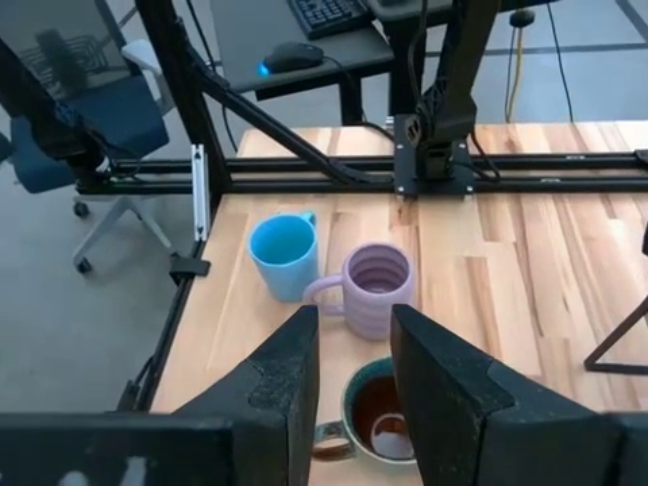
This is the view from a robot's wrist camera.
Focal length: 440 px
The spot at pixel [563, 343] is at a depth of 0.540 m.
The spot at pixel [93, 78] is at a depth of 1.685 m.
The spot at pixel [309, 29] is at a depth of 0.977 m.
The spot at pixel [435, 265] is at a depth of 0.631 m.
